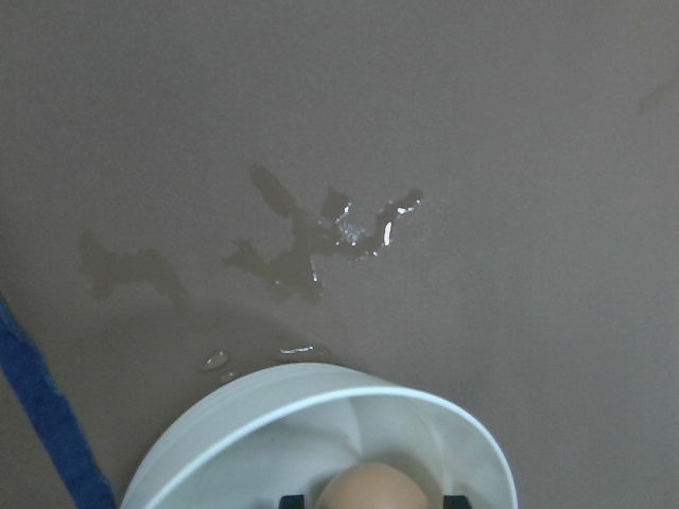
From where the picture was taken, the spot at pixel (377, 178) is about 16 cm away.
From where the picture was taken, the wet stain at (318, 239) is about 16 cm away.
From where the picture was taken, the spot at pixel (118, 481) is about 14 cm away.
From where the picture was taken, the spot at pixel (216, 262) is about 15 cm away.
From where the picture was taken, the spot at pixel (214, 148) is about 14 cm away.
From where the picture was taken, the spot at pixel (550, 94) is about 19 cm away.
